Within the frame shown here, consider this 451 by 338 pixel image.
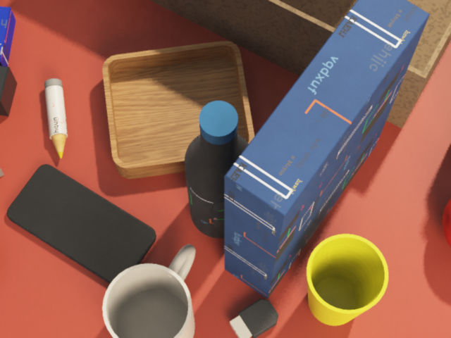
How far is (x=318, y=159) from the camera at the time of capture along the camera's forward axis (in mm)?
667

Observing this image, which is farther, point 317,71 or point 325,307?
point 325,307

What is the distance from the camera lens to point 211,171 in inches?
30.62

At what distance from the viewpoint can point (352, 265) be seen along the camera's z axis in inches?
34.25

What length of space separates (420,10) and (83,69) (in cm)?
41.1

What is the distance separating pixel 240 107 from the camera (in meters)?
0.974

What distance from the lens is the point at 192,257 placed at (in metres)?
0.876

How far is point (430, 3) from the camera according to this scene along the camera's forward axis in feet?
3.335

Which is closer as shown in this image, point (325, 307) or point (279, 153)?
point (279, 153)

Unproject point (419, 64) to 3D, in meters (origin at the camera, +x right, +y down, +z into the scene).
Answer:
(0.205, -0.110, 0.991)

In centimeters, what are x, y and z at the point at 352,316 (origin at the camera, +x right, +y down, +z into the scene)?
(11.1, 12.9, 82.4)

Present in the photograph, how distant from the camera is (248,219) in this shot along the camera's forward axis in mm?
717

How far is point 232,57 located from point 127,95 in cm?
11.6

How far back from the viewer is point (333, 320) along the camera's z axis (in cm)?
85.8

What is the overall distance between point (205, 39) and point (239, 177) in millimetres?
373

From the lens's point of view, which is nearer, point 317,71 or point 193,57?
point 317,71

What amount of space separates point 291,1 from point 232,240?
33.1cm
